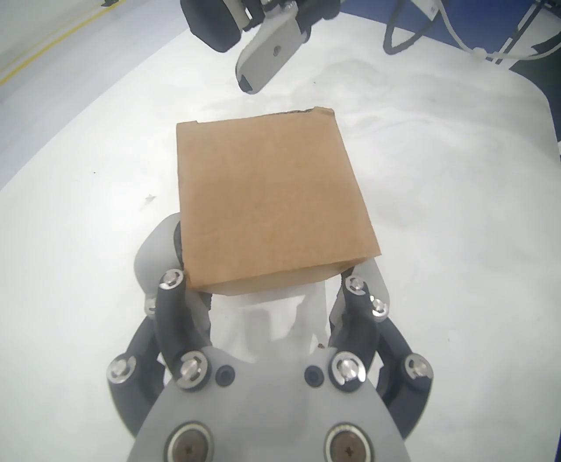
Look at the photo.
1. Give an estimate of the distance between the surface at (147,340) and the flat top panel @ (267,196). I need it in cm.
7.2
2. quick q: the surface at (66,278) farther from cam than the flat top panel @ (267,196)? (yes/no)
Yes.
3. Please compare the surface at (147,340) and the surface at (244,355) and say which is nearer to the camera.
surface at (147,340)
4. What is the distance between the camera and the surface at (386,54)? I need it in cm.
30.5
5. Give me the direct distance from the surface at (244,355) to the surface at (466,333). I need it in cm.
17.6
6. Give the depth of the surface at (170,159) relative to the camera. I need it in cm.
22.8
